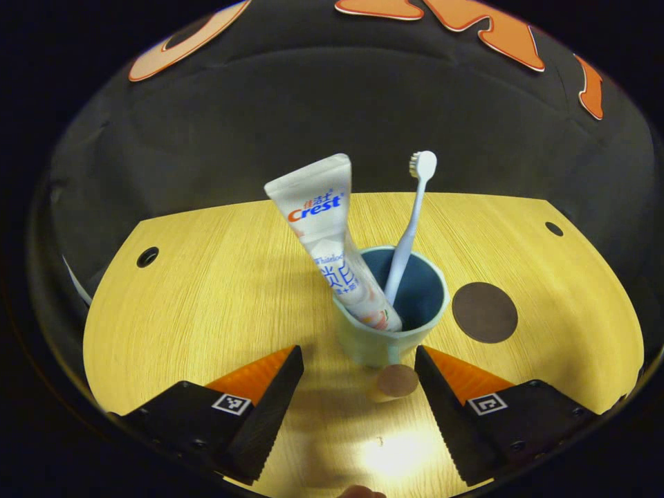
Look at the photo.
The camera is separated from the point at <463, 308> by 225 mm.
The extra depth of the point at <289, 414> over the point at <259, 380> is 63 mm.
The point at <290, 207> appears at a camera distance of 109 mm.
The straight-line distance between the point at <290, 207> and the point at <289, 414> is 212 mm.
